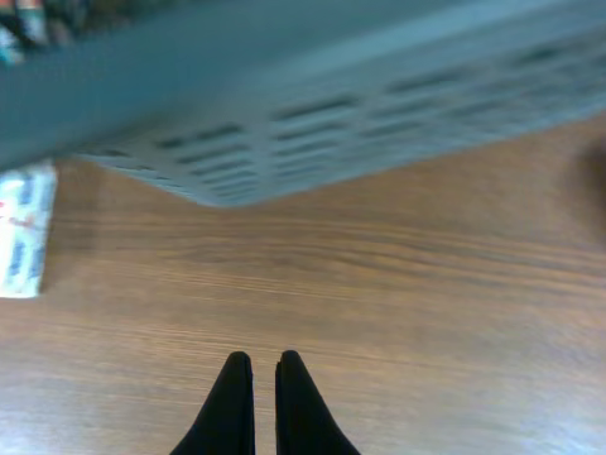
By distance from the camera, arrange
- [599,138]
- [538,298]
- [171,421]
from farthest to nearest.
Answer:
1. [599,138]
2. [538,298]
3. [171,421]

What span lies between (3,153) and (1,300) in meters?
0.327

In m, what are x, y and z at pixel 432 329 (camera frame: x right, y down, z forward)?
(0.101, 0.080, 0.327)

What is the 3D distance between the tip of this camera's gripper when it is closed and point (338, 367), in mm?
239

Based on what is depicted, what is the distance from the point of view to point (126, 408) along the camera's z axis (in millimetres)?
307

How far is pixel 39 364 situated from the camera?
309 millimetres

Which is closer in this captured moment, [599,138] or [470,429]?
[470,429]

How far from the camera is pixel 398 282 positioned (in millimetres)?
331

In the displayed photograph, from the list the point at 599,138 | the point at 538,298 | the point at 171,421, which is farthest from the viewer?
the point at 599,138

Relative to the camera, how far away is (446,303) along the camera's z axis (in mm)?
330

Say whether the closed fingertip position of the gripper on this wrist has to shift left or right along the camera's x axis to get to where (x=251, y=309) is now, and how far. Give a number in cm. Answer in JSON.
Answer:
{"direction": "left", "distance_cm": 3.4}

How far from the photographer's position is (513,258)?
33.8cm

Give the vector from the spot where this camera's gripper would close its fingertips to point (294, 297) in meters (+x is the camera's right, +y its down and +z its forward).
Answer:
(0.000, 0.022, 0.231)

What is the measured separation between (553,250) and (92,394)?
0.383 metres

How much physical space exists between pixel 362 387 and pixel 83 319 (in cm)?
22.6

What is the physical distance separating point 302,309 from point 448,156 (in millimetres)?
176

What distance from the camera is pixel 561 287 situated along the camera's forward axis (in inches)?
13.22

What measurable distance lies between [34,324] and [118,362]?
75 mm

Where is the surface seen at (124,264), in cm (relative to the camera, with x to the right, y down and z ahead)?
(-14.5, 3.0, 32.4)

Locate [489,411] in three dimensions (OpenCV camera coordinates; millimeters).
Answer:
(142, 140, 319)

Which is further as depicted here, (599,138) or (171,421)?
(599,138)

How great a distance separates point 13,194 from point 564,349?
0.429 meters

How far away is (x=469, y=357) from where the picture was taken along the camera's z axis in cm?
32.4

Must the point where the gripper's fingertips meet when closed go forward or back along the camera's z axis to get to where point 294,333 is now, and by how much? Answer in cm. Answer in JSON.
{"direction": "forward", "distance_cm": 22.7}

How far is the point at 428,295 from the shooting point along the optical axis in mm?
331

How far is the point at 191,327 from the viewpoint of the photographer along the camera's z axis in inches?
12.56

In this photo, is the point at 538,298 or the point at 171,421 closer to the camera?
the point at 171,421
